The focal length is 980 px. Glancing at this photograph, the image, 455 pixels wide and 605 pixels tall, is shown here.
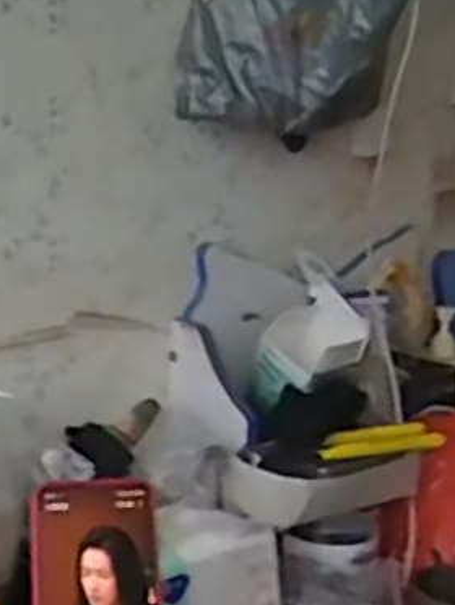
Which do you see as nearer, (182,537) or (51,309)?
(182,537)

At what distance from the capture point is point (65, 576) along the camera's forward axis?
57.7 centimetres

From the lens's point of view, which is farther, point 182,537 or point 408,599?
point 408,599

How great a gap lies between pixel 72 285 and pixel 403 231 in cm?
50.1

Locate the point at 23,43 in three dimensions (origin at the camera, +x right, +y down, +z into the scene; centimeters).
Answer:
(-18.9, -24.0, 88.4)

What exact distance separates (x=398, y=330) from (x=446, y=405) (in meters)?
0.162

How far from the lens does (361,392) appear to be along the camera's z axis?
109.0 centimetres

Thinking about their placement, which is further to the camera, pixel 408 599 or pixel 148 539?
pixel 408 599

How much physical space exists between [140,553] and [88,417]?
41.0 centimetres

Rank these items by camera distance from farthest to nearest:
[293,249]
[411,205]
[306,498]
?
1. [411,205]
2. [293,249]
3. [306,498]

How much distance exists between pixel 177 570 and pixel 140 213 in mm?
373

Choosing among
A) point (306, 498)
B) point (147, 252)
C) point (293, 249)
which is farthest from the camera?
point (293, 249)

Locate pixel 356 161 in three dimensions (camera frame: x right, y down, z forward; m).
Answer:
(0.151, -0.165, 1.156)

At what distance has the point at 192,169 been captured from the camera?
1.050 metres

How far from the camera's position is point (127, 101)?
0.981m

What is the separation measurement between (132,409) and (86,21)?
389 millimetres

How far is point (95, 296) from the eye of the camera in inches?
39.34

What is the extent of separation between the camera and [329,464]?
3.177ft

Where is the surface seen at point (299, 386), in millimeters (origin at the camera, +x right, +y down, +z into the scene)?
(77, 89, 1066)

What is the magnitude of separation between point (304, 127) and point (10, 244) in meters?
0.348

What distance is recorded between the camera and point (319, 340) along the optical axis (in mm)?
1063

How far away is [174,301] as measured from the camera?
1.061 meters

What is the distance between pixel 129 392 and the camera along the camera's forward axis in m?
1.036
